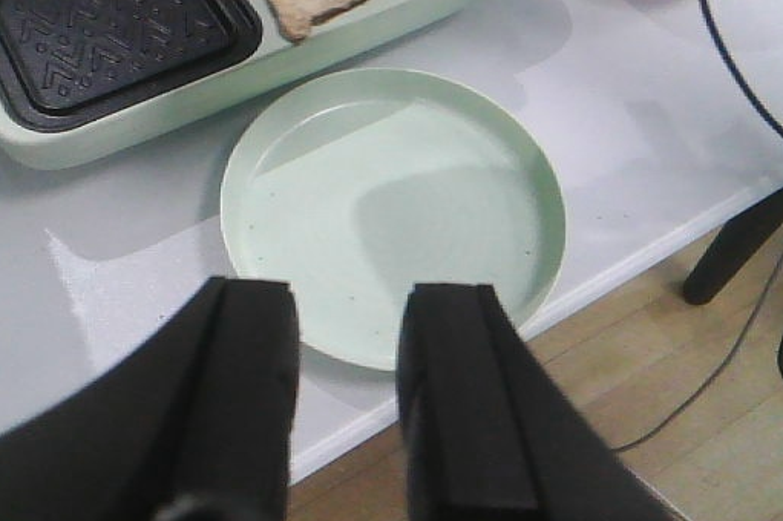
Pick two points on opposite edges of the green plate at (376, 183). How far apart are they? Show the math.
Actual span ≈ 18.1 cm
Edge pixels: (235, 266), (544, 156)
Span in the image = √((544 − 235)² + (266 − 156)²) = 328 px
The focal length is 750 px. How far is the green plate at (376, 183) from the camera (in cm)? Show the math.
Distance from the camera = focal length × actual span ÷ span in the image = 750 × 18.1 ÷ 328 = 41.4 cm
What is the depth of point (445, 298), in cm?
10.7
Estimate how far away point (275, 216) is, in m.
0.41
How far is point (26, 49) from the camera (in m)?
0.40
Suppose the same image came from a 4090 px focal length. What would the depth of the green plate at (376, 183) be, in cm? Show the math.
Distance from the camera = focal length × actual span ÷ span in the image = 4090 × 18.1 ÷ 328 = 225.7 cm
